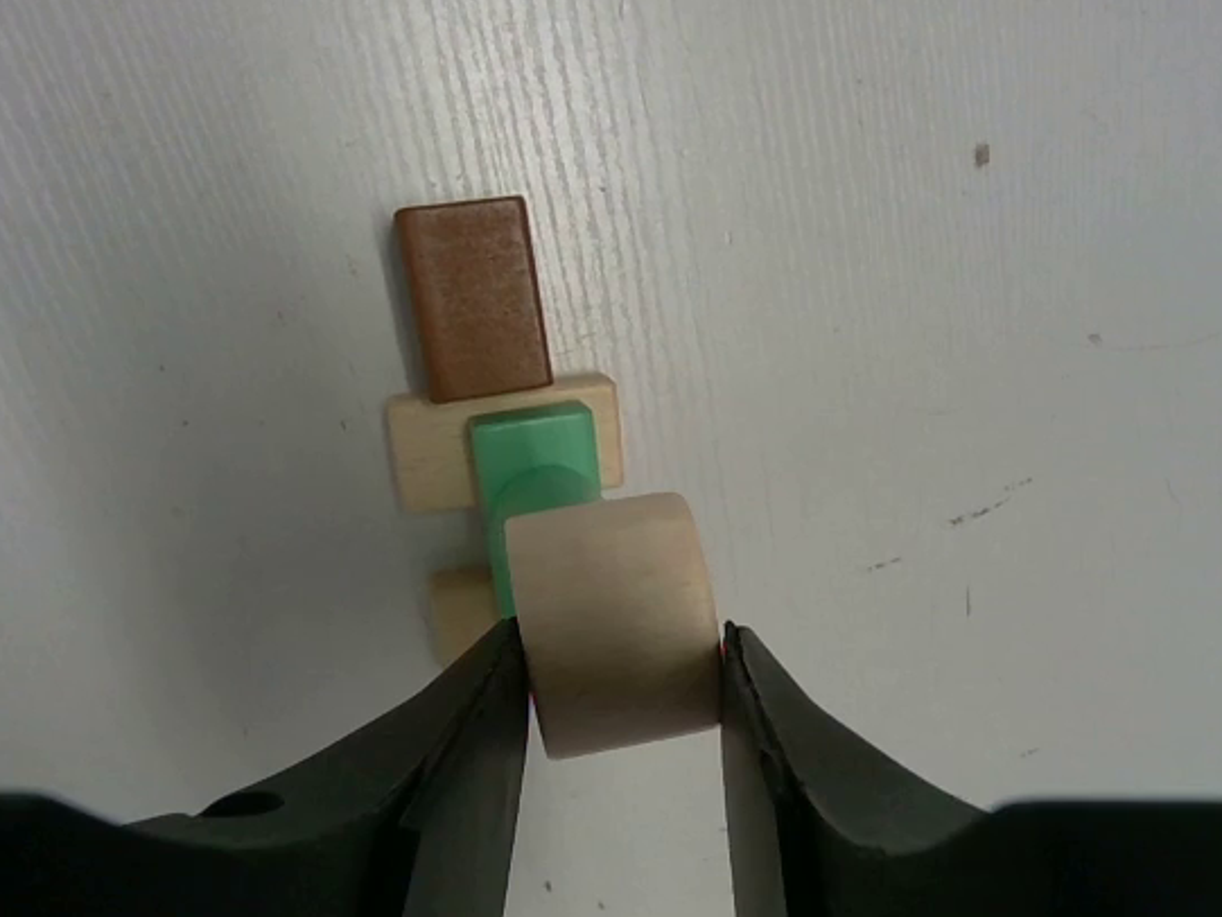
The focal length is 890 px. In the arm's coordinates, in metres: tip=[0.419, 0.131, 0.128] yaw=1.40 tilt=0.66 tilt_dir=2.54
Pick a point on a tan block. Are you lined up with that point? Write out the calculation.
Tan block: at (430, 459)
Spot straight below the gripper: (627, 645)
Error right in the image ≈ -0.025 m
Error up in the image ≈ 0.014 m
Image right, in the arm's axes = (cos(yaw), sin(yaw)) = (cos(1.40), sin(1.40)) = (0.170, 0.985)
Image up, in the arm's axes = (-sin(yaw), cos(yaw)) = (-0.985, 0.170)
Move = error right × image right + error up × image up = -0.025 × (0.170, 0.985) + 0.014 × (-0.985, 0.170) = (-0.018, -0.022) m
Goal = tip + move = (0.419, 0.131) + (-0.018, -0.022) = (0.401, 0.109) m
Distance to move = √((-0.018)² + (-0.022)²) = 0.028 m
Lined up (within 0.02 m)? 0.028 ≥ 0.02, so no
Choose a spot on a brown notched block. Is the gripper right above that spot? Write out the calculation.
Brown notched block: at (470, 249)
Spot straight below the gripper: (627, 645)
Error right in the image ≈ -0.013 m
Error up in the image ≈ 0.066 m
Image right, in the arm's axes = (cos(yaw), sin(yaw)) = (cos(1.40), sin(1.40)) = (0.170, 0.985)
Image up, in the arm's axes = (-sin(yaw), cos(yaw)) = (-0.985, 0.170)
Move = error right × image right + error up × image up = -0.013 × (0.170, 0.985) + 0.066 × (-0.985, 0.170) = (-0.067, -0.002) m
Goal = tip + move = (0.419, 0.131) + (-0.067, -0.002) = (0.352, 0.129) m
Distance to move = √((-0.067)² + (-0.002)²) = 0.067 m
Lined up (within 0.02 m)? 0.067 ≥ 0.02, so no
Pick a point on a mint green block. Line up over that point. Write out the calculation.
Mint green block: at (536, 455)
Spot straight below the gripper: (627, 645)
Error right in the image ≈ 0.000 m
Error up in the image ≈ 0.016 m
Image right, in the arm's axes = (cos(yaw), sin(yaw)) = (cos(1.40), sin(1.40)) = (0.170, 0.985)
Image up, in the arm's axes = (-sin(yaw), cos(yaw)) = (-0.985, 0.170)
Move = error right × image right + error up × image up = 0.000 × (0.170, 0.985) + 0.016 × (-0.985, 0.170) = (-0.016, 0.003) m
Goal = tip + move = (0.419, 0.131) + (-0.016, 0.003) = (0.403, 0.134) m
Distance to move = √((-0.016)² + 0.003²) = 0.016 m
Already lined up (within 0.02 m)? 0.016 < 0.02, so yes
